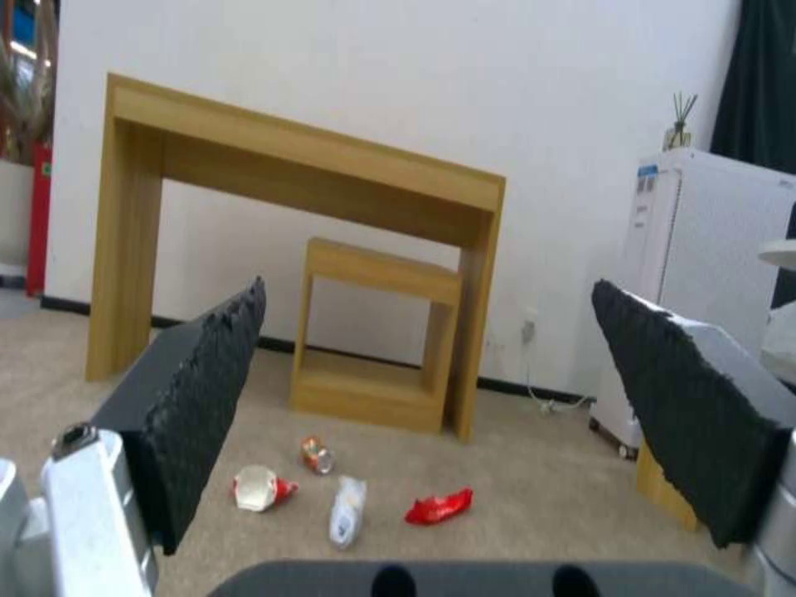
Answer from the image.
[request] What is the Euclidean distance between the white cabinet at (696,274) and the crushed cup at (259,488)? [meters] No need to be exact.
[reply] roughly 1.74 m
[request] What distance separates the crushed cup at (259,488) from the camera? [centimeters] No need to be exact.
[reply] The crushed cup at (259,488) sits about 97 cm away.
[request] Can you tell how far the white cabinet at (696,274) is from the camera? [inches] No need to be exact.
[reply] It's about 64 in away.
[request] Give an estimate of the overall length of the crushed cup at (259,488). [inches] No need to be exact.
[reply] Roughly 5 in.
